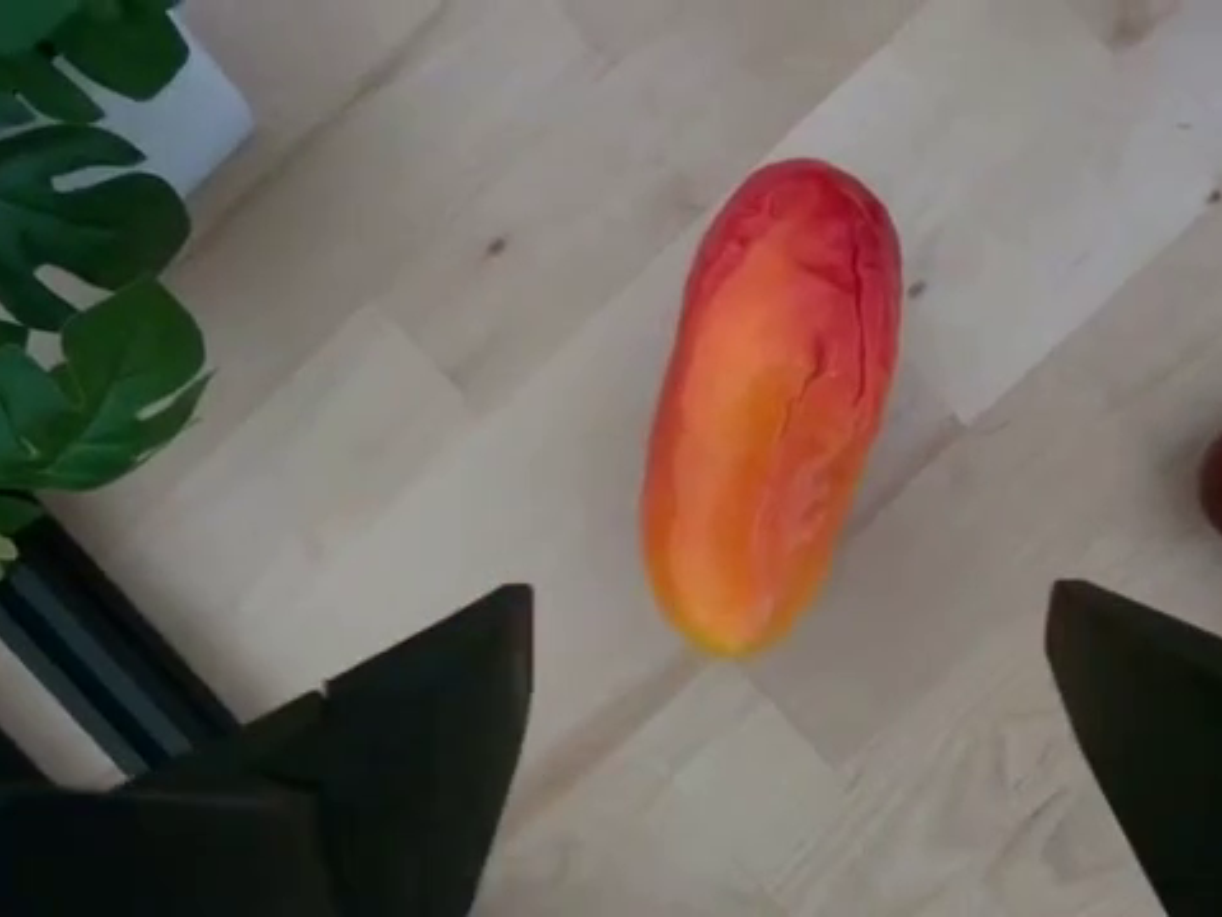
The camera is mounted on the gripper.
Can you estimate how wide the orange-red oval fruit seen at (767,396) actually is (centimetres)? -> 4.8 cm
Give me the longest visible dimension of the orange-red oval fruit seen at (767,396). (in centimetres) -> 11.3 cm
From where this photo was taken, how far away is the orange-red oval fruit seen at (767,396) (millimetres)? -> 176 mm
